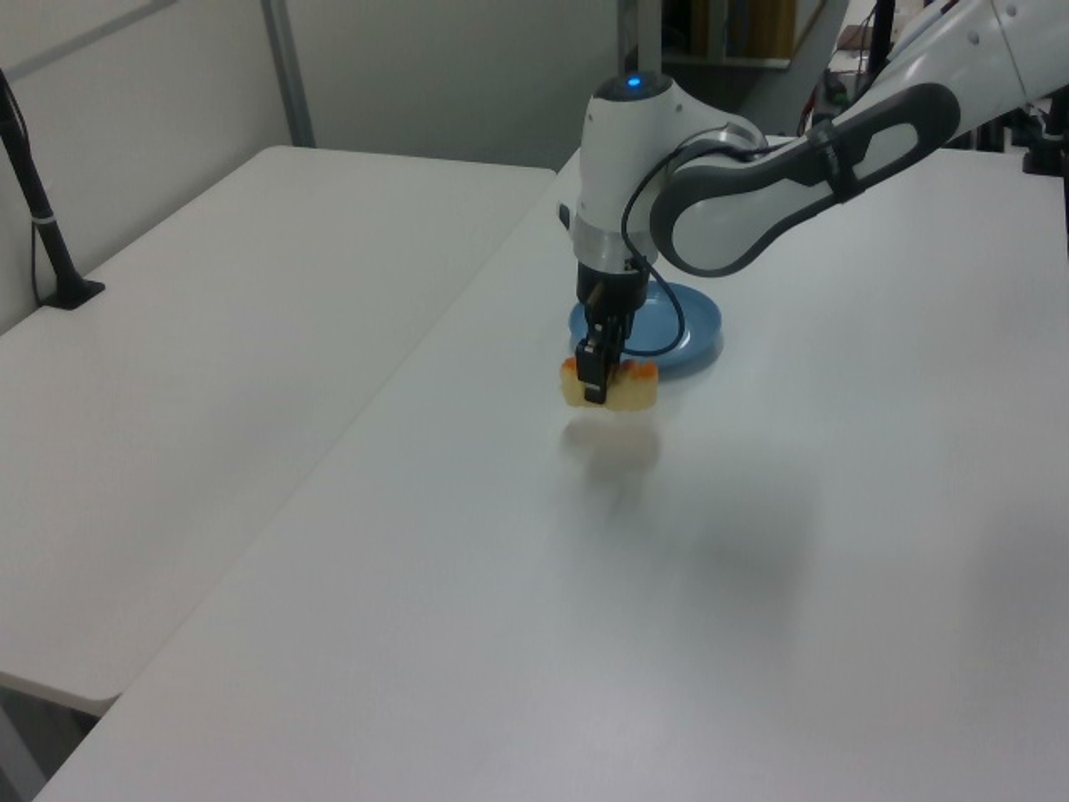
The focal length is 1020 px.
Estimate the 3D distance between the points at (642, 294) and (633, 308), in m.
0.02
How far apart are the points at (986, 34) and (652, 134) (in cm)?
27.6
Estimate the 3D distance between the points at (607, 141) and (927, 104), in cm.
27.0
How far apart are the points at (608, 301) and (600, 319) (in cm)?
2.5
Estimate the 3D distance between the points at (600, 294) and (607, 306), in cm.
1.5
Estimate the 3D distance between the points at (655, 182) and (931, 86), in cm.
25.2
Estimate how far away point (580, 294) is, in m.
1.05
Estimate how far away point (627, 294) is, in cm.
102.4
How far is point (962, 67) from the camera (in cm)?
79.4
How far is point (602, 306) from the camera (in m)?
1.03
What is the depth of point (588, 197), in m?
0.97
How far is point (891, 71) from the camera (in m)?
0.81
